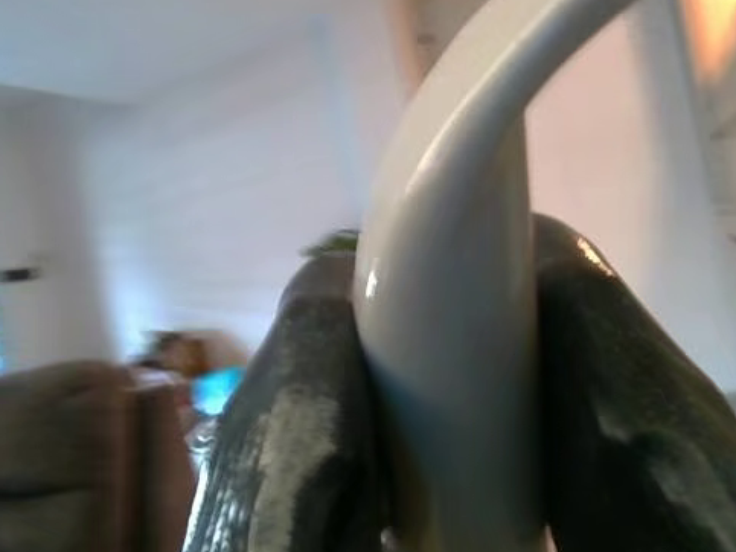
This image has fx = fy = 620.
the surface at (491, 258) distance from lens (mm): 62
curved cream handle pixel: (448, 375)
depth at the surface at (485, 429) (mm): 67
